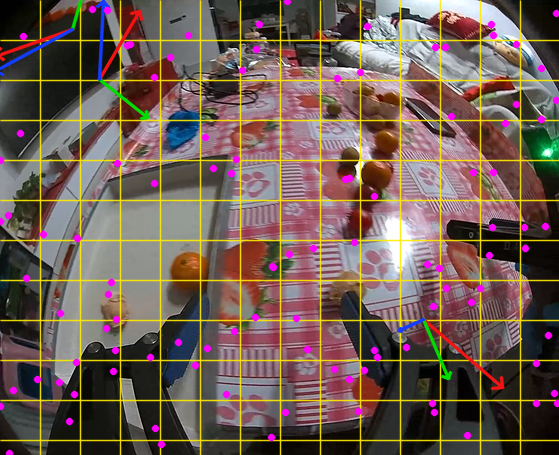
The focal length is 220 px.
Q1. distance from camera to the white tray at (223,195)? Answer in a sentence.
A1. In camera coordinates, the white tray at (223,195) has a depth of 20.0 cm.

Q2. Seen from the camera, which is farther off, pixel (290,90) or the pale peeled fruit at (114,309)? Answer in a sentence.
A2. Of pixel (290,90) and the pale peeled fruit at (114,309), the more distant from the viewpoint is pixel (290,90).

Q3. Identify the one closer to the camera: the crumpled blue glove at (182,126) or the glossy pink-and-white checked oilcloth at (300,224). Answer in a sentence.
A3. Between the crumpled blue glove at (182,126) and the glossy pink-and-white checked oilcloth at (300,224), the one that comes first in depth is the glossy pink-and-white checked oilcloth.

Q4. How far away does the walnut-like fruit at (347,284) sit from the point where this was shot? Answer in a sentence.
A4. Looking through the camera, the walnut-like fruit at (347,284) is about 15.3 cm away.

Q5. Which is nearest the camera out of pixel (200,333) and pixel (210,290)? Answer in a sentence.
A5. From the camera's viewpoint, the closer of pixel (200,333) and pixel (210,290) is pixel (200,333).

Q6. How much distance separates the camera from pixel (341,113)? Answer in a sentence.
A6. The distance from the camera to pixel (341,113) is 33.6 cm.

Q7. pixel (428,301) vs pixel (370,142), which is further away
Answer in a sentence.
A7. Looking at pixel (428,301) and pixel (370,142), the one further back is pixel (370,142).

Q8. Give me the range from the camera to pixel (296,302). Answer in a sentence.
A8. Seen from the camera, pixel (296,302) lies at a depth of 17.4 cm.

